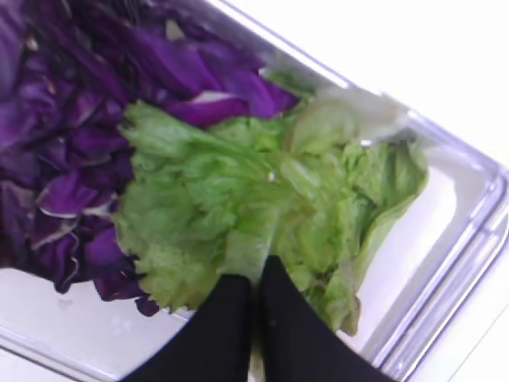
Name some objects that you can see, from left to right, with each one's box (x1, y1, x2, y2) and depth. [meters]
clear plastic container: [0, 0, 509, 381], 0.190 m
shredded purple cabbage: [0, 0, 297, 315], 0.140 m

